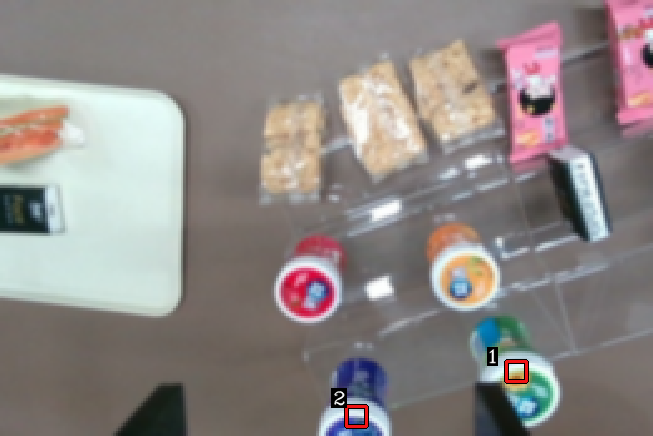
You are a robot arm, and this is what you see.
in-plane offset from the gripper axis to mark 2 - 0.2 cm right, 12.0 cm down
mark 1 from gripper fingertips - 23.8 cm
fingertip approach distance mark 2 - 19.8 cm
